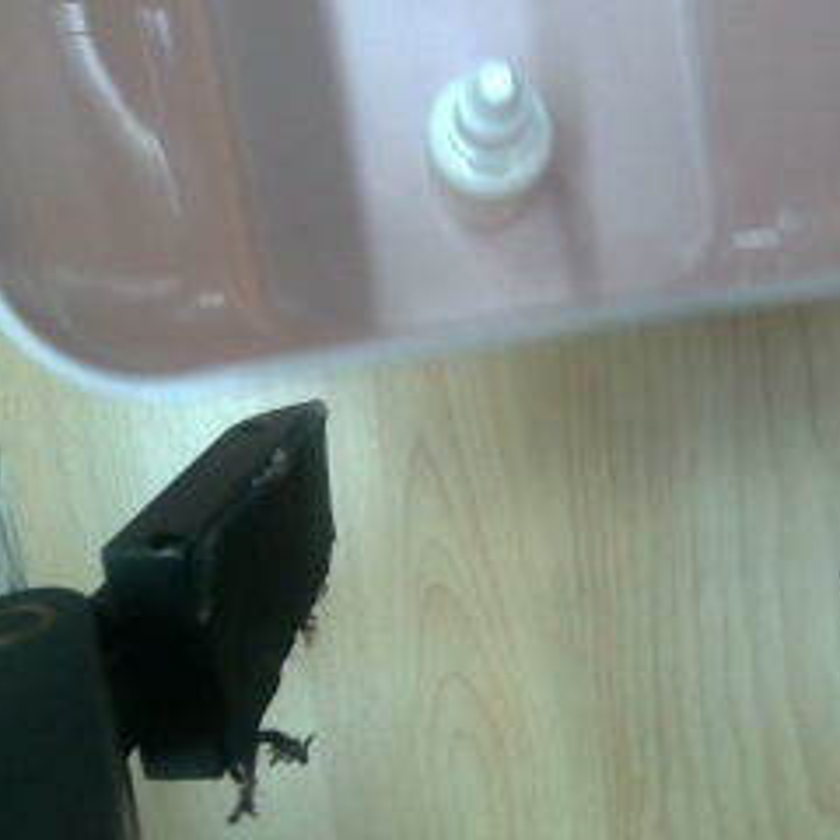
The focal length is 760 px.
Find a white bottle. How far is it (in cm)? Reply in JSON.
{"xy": [488, 113], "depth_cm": 22.7}
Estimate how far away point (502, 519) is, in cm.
24.4
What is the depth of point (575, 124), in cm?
22.9
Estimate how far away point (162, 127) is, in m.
0.221
